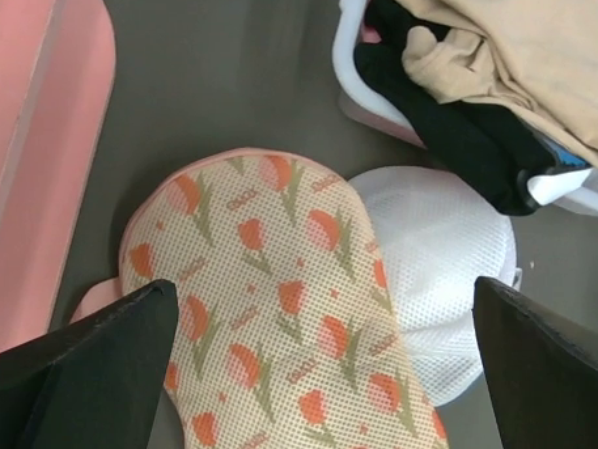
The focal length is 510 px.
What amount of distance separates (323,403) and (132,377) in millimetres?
251

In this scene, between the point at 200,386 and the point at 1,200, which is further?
the point at 200,386

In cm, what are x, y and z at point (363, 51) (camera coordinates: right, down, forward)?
(4.4, -11.7, 34.4)

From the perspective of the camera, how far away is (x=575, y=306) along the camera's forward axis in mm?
487

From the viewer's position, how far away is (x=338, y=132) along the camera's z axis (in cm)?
44.2

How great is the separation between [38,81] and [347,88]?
18.9cm

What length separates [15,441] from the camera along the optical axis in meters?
0.07

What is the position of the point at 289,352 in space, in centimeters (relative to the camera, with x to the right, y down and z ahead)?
(-0.6, 8.7, 34.8)

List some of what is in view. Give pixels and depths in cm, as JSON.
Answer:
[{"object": "laundry bag", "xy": [444, 265], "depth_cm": 37.9}, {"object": "bra", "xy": [287, 356], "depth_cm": 34.7}]

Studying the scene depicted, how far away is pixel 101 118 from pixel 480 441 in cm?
40.6

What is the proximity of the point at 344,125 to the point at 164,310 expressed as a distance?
1.094 ft

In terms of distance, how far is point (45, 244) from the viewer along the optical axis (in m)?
0.34

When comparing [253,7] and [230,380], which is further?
[253,7]

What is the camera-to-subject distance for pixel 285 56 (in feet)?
1.44

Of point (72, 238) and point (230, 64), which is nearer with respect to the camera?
point (72, 238)

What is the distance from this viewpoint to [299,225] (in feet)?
1.18

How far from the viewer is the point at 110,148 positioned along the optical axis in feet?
1.27

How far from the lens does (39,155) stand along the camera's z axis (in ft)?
1.14
